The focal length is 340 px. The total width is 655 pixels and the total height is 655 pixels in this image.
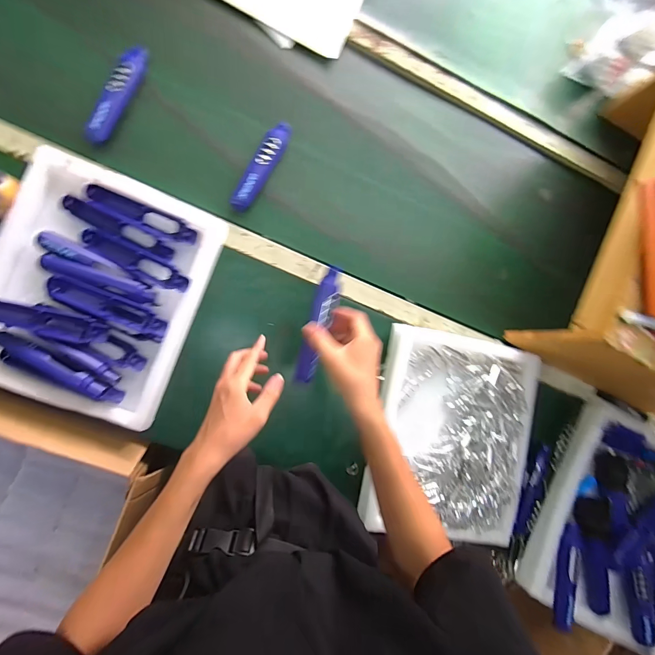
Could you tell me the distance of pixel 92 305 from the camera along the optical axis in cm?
50.9

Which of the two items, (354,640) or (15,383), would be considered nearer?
(354,640)

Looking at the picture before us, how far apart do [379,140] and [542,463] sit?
2.347ft

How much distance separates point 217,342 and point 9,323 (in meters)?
0.295

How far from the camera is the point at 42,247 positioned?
49.4 cm

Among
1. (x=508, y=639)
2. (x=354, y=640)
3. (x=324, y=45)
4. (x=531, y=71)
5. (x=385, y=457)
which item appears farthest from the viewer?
(x=531, y=71)

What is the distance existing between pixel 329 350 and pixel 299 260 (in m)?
0.234

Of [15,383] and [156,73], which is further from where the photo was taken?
[156,73]

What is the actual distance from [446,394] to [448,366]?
0.052m

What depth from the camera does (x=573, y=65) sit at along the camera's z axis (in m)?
0.725

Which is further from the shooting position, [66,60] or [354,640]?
[66,60]

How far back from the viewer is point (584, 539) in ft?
1.977

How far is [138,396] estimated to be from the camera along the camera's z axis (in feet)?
1.709

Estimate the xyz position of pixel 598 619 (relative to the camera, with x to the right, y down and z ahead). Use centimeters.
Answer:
(46.2, 49.8, 59.7)

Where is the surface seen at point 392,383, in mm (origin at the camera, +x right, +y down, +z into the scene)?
(112, 97, 593)

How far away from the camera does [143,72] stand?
0.557 meters

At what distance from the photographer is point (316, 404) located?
601mm

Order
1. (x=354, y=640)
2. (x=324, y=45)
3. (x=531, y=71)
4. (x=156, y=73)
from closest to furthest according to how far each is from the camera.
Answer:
(x=354, y=640) < (x=156, y=73) < (x=324, y=45) < (x=531, y=71)

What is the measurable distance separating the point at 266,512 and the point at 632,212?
67.4 centimetres

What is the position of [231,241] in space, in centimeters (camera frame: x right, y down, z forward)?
(-16.7, -14.8, 58.5)

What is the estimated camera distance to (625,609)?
2.006 feet

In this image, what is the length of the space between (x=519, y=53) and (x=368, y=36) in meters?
0.358

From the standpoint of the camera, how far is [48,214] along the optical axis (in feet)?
1.638
